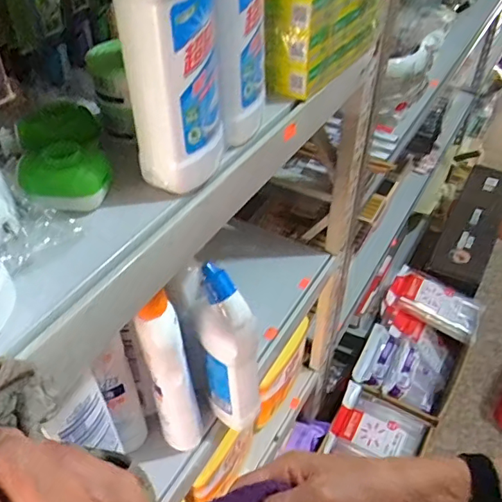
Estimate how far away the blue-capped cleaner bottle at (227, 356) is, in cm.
57.7
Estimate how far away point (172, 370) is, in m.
0.535
